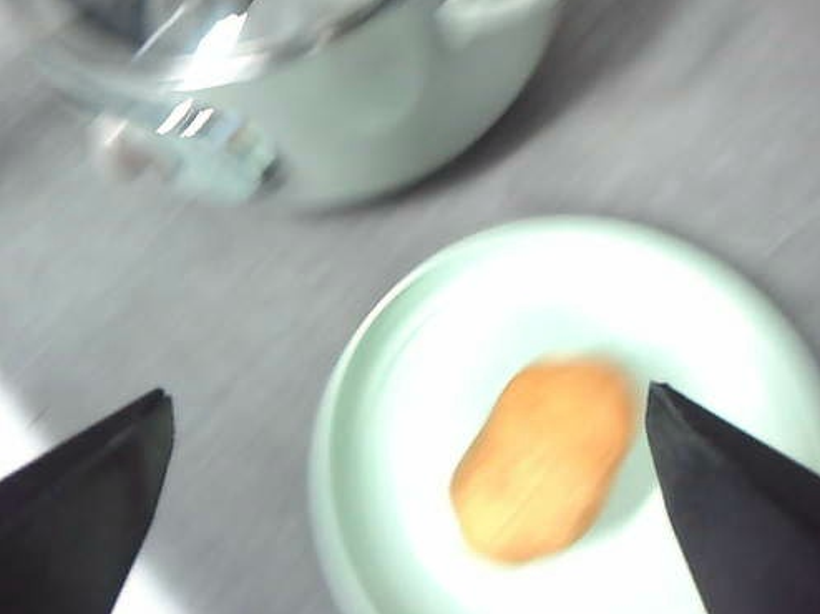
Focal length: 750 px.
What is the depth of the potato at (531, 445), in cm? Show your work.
Real span ≈ 5.1 cm
Endpoints: (487, 418), (611, 495)
Apparent span = √((611 − 487)² + (495 − 418)²) = 146 px
Depth = focal length × real span ÷ apparent span = 750 × 5.1 ÷ 146 = 26.2 cm
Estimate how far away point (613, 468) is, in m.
0.27
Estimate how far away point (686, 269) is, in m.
0.31
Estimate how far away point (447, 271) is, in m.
0.34
